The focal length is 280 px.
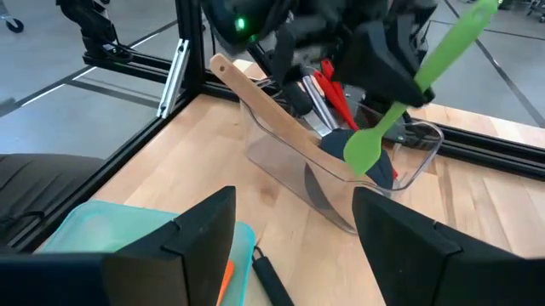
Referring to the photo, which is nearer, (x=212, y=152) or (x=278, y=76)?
(x=278, y=76)

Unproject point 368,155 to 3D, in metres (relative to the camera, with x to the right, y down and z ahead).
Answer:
(0.100, 0.005, 0.285)

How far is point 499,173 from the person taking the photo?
0.470m

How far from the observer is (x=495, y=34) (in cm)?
387.8

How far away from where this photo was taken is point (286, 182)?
40.7 centimetres

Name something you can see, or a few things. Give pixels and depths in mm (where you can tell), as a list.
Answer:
- green utensil [443, 47]: 195 mm
- wooden spoon [265, 97]: 365 mm
- clear tray [341, 191]

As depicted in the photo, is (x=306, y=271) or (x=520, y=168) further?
(x=520, y=168)

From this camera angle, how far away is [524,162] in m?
0.473

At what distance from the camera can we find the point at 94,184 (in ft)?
1.241

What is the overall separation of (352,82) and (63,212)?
370 mm

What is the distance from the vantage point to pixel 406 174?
1.471 ft

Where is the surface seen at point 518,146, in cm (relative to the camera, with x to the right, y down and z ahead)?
(45.0, -0.8, 50.0)

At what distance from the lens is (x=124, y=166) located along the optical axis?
1.361 feet

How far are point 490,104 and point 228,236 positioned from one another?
10.056 feet

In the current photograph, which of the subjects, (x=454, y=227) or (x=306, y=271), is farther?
(x=454, y=227)

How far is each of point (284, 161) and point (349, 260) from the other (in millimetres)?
149

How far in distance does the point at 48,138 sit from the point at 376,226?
2028 millimetres

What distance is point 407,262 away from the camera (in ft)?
0.234
